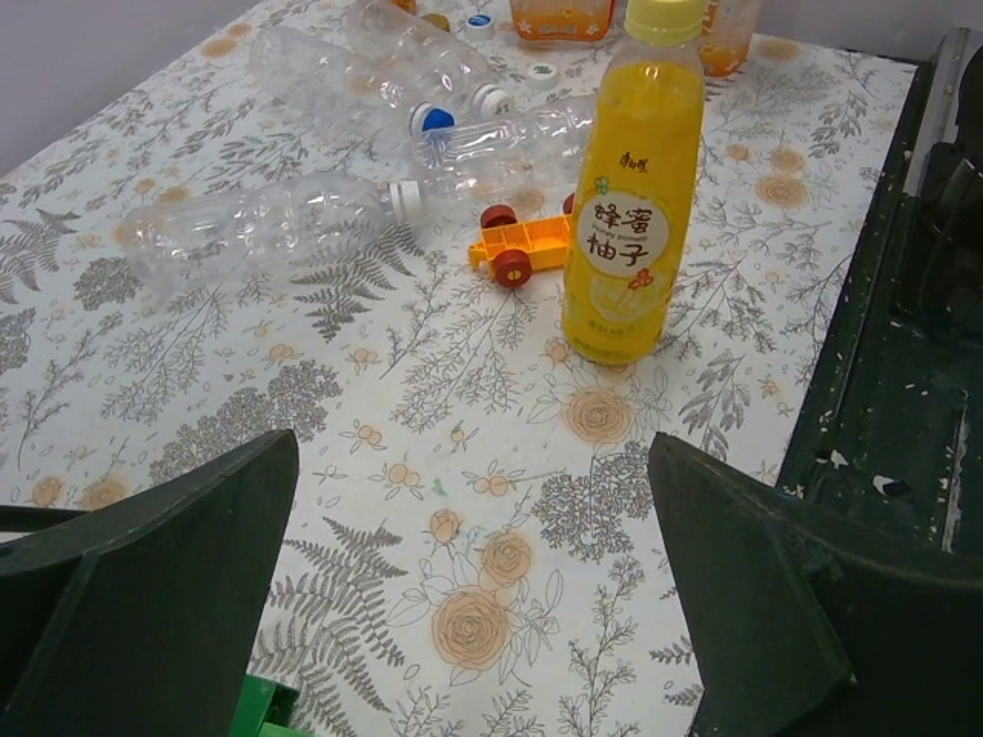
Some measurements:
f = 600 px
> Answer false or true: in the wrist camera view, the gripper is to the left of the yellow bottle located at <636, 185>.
true
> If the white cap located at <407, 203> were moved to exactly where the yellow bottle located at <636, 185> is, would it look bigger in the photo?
yes
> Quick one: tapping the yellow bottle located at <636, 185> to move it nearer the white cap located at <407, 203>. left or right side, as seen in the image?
right
